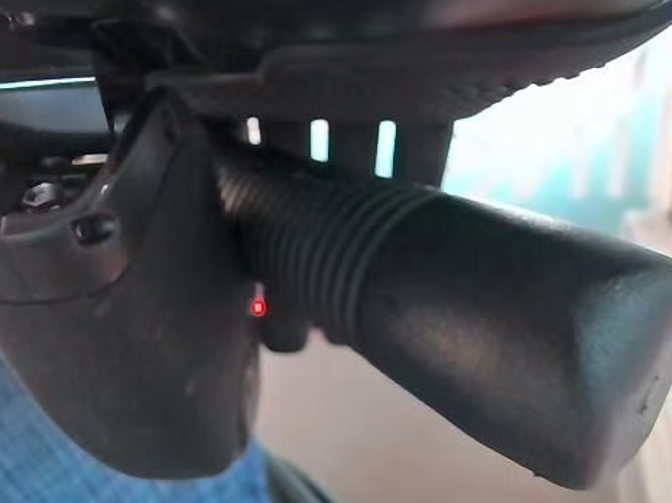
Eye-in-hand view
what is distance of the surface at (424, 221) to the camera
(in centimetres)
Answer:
7.0 cm
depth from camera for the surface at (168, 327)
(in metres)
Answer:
0.065 m
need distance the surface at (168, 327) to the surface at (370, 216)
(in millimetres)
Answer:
37 mm
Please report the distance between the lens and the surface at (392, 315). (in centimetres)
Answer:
6.5 cm
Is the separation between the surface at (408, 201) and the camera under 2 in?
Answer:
no
